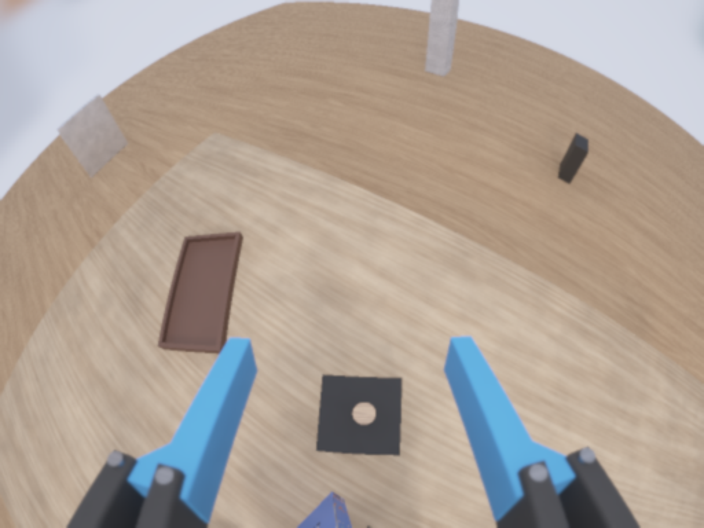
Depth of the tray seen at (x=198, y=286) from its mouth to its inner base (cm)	0.8 cm
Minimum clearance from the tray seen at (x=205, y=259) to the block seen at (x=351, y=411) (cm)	12.1 cm
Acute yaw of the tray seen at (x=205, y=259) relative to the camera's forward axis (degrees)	3°
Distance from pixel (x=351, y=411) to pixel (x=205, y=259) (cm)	27.1 cm
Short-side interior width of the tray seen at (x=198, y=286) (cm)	7.9 cm
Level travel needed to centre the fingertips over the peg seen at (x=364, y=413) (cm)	1.4 cm
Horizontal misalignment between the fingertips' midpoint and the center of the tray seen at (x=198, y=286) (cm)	23.9 cm
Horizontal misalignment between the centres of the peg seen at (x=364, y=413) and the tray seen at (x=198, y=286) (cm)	24.9 cm
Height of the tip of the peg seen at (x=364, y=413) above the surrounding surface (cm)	3.8 cm
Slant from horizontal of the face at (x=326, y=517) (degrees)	79°
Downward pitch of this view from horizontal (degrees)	59°
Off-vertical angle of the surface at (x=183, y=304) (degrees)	90°
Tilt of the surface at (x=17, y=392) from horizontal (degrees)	0°
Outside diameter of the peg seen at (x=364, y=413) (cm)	1.8 cm
